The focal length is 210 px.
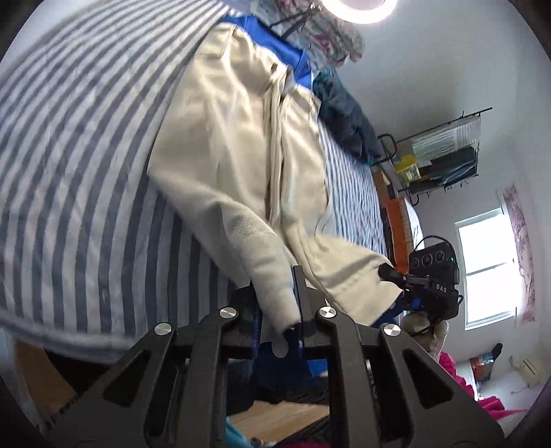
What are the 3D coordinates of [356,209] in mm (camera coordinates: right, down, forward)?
(215, -28, 536)

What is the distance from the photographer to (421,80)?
134.2 centimetres

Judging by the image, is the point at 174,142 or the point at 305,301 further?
the point at 174,142

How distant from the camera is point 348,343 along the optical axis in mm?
59

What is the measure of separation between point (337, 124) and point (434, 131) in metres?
2.013

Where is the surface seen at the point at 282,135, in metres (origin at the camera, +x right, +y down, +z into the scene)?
(0.010, -0.138, 0.329)

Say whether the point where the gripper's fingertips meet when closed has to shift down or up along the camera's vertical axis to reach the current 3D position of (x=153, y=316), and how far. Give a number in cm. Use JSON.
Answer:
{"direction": "down", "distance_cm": 4.3}

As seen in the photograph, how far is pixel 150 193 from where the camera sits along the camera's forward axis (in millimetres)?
163

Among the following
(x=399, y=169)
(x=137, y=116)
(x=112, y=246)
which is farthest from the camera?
(x=399, y=169)

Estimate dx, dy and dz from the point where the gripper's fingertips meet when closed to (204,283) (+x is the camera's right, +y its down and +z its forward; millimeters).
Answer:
(-67, 24, 52)

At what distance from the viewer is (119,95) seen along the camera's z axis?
0.148 metres

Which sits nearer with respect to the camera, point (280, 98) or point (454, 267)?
point (454, 267)

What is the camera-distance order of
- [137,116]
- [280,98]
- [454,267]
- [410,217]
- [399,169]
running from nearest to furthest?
[137,116] → [454,267] → [280,98] → [410,217] → [399,169]

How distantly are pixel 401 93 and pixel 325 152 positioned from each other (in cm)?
192.5

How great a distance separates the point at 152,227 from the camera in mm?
159

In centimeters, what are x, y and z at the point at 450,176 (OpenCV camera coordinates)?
(222.7, -54.9, 198.0)

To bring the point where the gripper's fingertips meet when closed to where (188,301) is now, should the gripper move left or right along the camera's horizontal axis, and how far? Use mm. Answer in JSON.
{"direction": "left", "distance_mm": 77}

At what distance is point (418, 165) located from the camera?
2241mm

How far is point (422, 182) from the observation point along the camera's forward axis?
2.442 meters

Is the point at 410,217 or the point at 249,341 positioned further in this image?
the point at 410,217

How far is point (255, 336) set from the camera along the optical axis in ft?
0.226

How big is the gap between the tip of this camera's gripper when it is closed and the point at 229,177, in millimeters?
116

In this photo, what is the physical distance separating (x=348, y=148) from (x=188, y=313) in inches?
23.48

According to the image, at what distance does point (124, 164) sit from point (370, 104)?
226.8 cm

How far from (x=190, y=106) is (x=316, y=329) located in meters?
0.223

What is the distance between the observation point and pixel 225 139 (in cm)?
20.7

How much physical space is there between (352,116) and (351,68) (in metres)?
1.385
